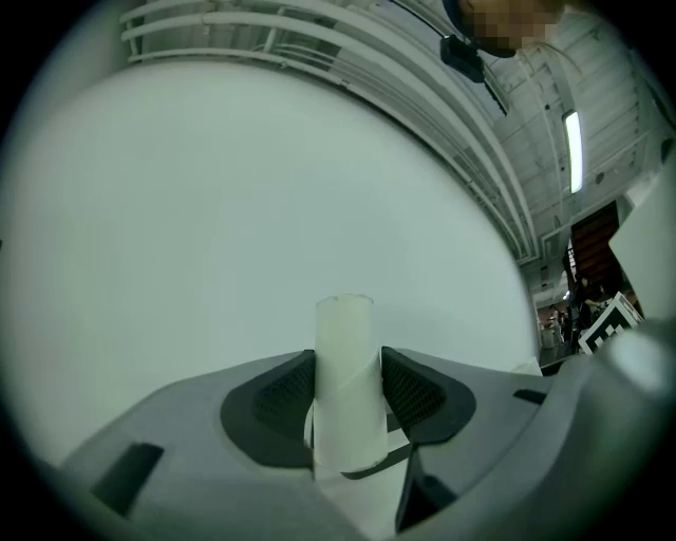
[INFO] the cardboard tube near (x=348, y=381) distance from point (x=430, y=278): 37 cm
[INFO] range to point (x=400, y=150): 69 cm
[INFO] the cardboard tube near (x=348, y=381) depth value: 9 cm
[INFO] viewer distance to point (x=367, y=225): 33 cm
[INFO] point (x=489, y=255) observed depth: 84 cm
